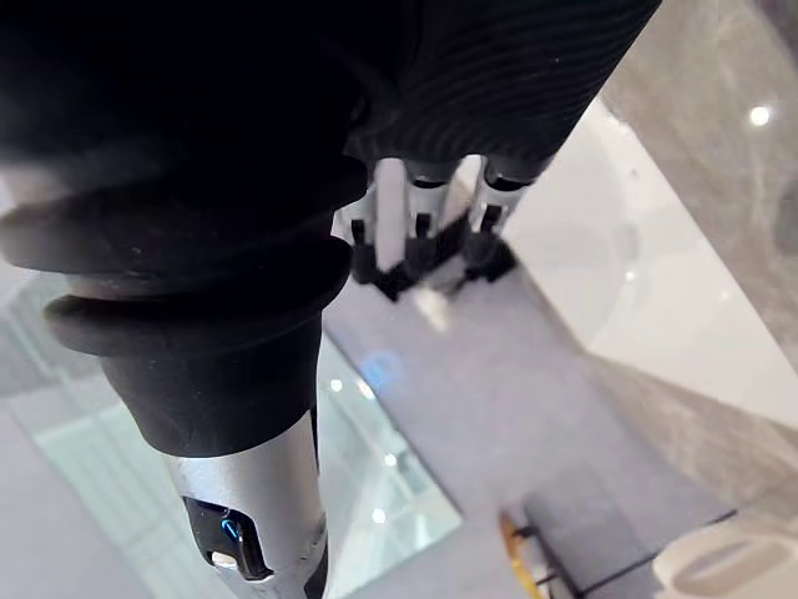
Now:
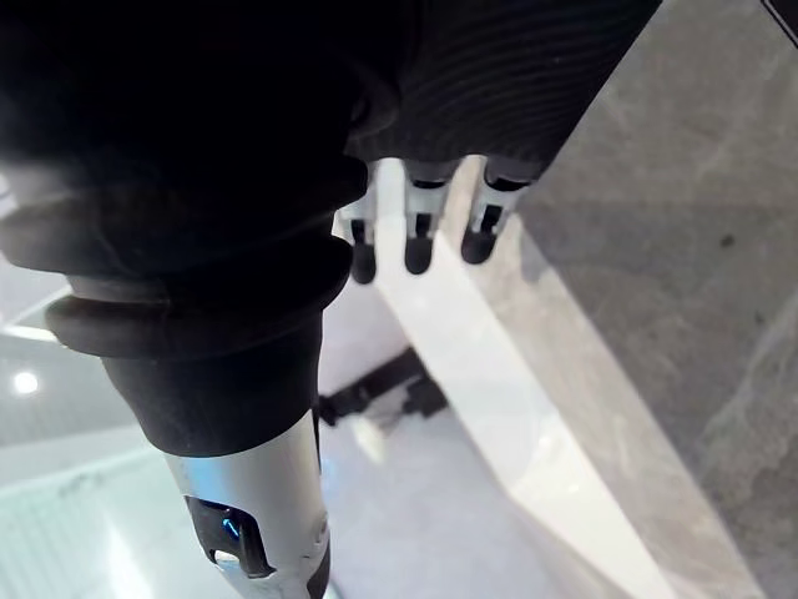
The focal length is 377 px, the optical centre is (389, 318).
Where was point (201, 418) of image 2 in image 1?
on the gripper
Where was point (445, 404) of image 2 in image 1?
[512, 265]
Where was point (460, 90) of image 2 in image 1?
on the gripper
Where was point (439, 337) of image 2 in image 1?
hidden
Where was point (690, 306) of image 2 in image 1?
out of view
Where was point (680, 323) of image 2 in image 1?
out of view
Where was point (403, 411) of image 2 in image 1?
[467, 277]
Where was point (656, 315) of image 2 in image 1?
out of view
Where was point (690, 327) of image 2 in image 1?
out of view
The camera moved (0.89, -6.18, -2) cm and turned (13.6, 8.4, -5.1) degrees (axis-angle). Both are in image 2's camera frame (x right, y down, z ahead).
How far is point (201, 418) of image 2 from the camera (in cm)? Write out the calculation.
In image 1: it moves with the camera, so can't triangulate
Estimated depth: about 6.1 cm
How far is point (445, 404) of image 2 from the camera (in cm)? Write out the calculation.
In image 1: (512, 265)
Lens distortion: small
Without the rotation = (512, 265) rotated by (-13.6, -8.4, 5.1) degrees = (453, 364)
Disparity in y = 364 - 404 = -40 px
Pixels from centre = 364 - 318 = 46 px
Depth = (focal length * move down - pixels from centre * move ahead) / disparity = (377 * (-6.18) - 46 * (-2)) / (-40) = (-2329.86 - (-92)) / (-40) = -2237.86 / (-40) = 55.9 cm
